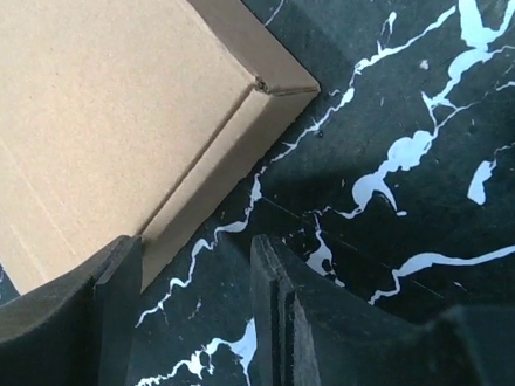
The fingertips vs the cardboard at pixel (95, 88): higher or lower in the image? In the image, the fingertips appear lower than the cardboard at pixel (95, 88).
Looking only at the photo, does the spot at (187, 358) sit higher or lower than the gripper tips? In the photo, the spot at (187, 358) appears lower than the gripper tips.
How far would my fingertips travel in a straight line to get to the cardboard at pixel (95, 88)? 5.9cm in a straight line.
